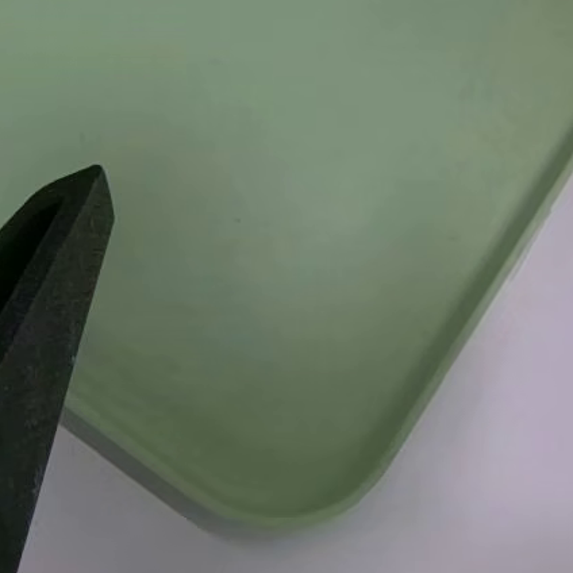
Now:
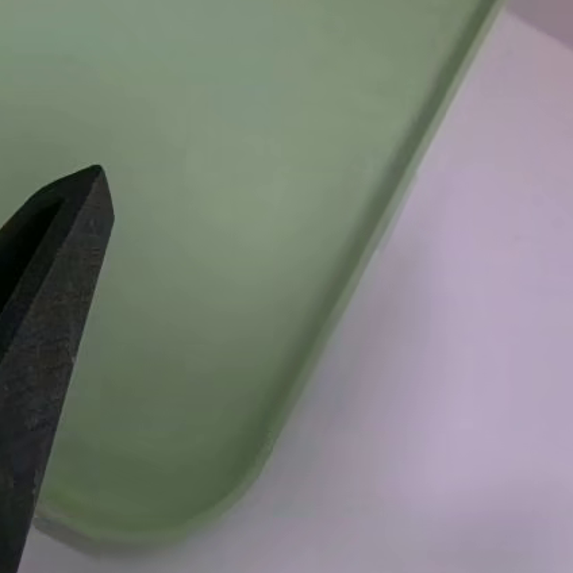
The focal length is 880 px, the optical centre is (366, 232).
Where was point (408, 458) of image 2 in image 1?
[525, 483]
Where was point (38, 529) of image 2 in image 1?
[169, 504]
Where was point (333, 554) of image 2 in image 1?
[444, 567]
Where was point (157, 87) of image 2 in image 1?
[312, 99]
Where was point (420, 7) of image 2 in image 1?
[568, 44]
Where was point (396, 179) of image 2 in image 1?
[533, 208]
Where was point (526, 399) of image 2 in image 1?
out of view
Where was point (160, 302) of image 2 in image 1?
[299, 302]
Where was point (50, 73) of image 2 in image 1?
[215, 78]
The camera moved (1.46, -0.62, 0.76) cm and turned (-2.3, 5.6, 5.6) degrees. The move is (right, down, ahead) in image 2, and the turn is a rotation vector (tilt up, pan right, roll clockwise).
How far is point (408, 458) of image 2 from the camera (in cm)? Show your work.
Match in image 1: (525, 483)
Lens distortion: small
With the camera's turn undone = (525, 483) rotated by (2.3, -5.6, -5.6) degrees = (458, 430)
Shift in x = 458 - 408 = 50 px
Pixels from centre = 458 - 366 = 92 px
Depth = (focal length * move right - pixels from centre * move ahead) / shift = (880 * 1.46 - 92 * 0.76) / 50 = (1284.8 - 69.92) / 50 = 1214.88 / 50 = 24.3 cm
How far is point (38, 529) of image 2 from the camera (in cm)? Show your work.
Match in image 1: (169, 504)
Lens distortion: small
With the camera's turn undone = (169, 504) rotated by (2.3, -5.6, -5.6) degrees = (106, 494)
Shift in x = 106 - 38 = 68 px
Pixels from centre = 106 - 366 = -260 px
Depth = (focal length * move right - pixels from centre * move ahead) / shift = (880 * 1.46 - (-260) * 0.76) / 68 = (1284.8 - (-197.6)) / 68 = 1482.4 / 68 = 21.8 cm
